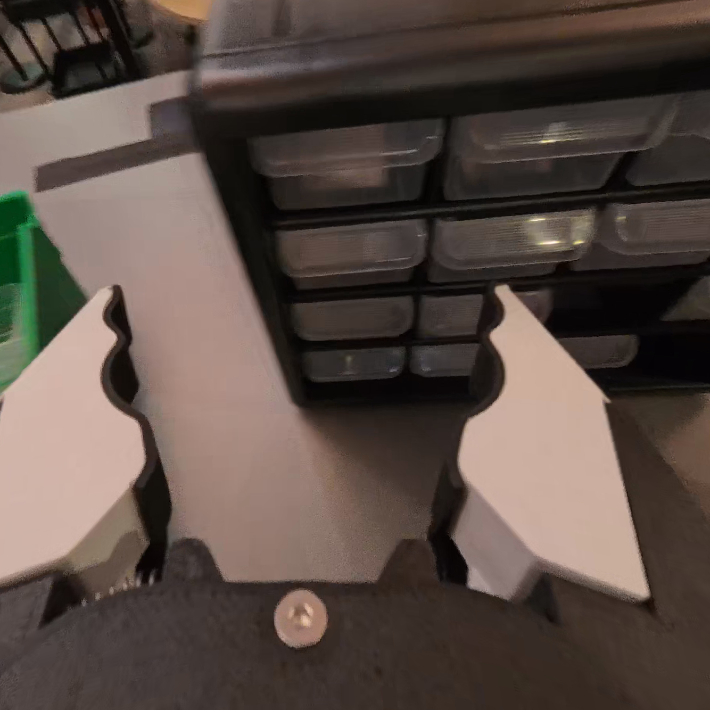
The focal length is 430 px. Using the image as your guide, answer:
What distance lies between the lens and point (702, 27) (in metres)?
0.100

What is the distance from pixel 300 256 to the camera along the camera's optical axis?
0.157 metres

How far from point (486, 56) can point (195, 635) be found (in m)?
0.123

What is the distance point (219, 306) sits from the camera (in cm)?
32.6

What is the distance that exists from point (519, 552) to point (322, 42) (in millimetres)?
118

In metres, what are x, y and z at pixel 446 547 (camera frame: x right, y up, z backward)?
(0.046, -0.101, -0.247)

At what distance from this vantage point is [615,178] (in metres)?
0.151

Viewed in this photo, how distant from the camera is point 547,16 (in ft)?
0.340

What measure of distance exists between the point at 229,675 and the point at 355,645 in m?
0.014

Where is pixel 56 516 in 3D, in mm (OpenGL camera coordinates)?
(-45, -24, -61)

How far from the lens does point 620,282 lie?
0.639 feet

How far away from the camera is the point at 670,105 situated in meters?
0.118

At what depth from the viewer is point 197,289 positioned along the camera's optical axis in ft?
1.099

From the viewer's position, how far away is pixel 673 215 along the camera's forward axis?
0.522 ft

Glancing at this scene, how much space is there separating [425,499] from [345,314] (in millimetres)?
127

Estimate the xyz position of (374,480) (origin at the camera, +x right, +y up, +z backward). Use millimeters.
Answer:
(8, -73, -266)
